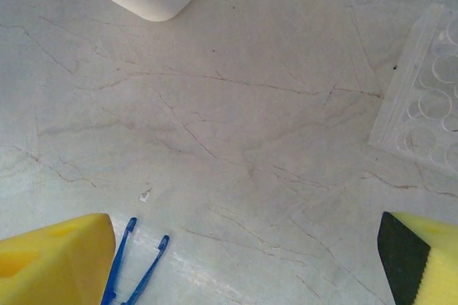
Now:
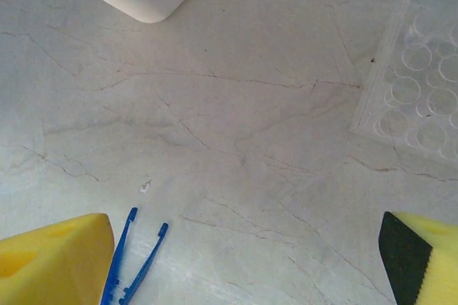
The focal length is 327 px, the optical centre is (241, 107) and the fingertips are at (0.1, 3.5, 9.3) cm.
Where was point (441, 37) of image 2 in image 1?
out of view
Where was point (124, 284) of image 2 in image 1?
[122, 298]
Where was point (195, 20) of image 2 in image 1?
[203, 17]
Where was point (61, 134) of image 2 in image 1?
[56, 136]
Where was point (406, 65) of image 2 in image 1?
[436, 76]
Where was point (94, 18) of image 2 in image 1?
[94, 12]
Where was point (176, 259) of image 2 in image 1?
[177, 274]
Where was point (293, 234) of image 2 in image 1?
[303, 252]
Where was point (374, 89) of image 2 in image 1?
[398, 101]
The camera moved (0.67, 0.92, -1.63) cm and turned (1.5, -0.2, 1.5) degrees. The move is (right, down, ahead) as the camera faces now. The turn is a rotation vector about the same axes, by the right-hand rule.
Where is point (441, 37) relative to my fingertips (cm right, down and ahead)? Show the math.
Same point in image 1: out of view, so can't triangulate
Depth ~ 17.2 cm
Right of the camera ~ 10.7 cm
Down from the camera ~ -3.7 cm
Offset = (right, down, depth) - fingertips = (10.7, -3.7, 17.2) - (0.1, 3.5, 9.3) = (10.6, -7.2, 7.9) cm
Would the fingertips close on that exact spot? no
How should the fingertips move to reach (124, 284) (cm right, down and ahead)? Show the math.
Same point in image 1: (122, 298)
Lens distortion: small
With the camera's turn undone = (122, 298) rotated by (-1.5, 0.2, -1.5) degrees = (127, 313)
Disparity in y = 313 - 284 = 29 px
Pixels from centre = 313 - 107 = 206 px
Depth = (focal length * move down - pixels from centre * move ahead) / disparity = (327 * 0.92 - 206 * (-1.63)) / 29 = (300.84 - (-335.78)) / 29 = 636.62 / 29 = 22.0 cm
Right of the camera ~ -7.9 cm
Down from the camera ~ 12.1 cm
Offset = (right, down, depth) - fingertips = (-7.9, 12.1, 22.0) - (0.1, 3.5, 9.3) = (-8.0, 8.6, 12.7) cm
Would the fingertips close on that exact spot? no
